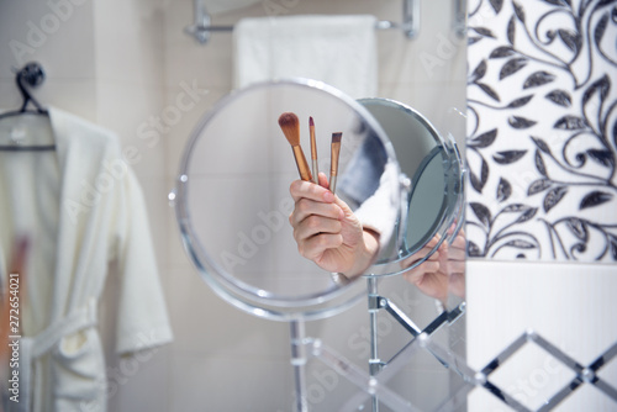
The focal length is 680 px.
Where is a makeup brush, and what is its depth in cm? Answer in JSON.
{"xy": [294, 141], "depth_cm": 62.2}
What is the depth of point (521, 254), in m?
0.644
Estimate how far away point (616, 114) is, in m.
0.623
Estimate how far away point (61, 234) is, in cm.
88.0
